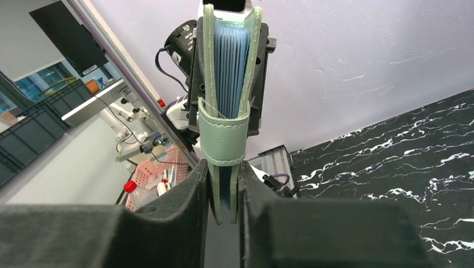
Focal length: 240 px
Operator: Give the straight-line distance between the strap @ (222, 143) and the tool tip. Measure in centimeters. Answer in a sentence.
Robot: Right now, the strap @ (222, 143) is 3.8 cm from the gripper tips.
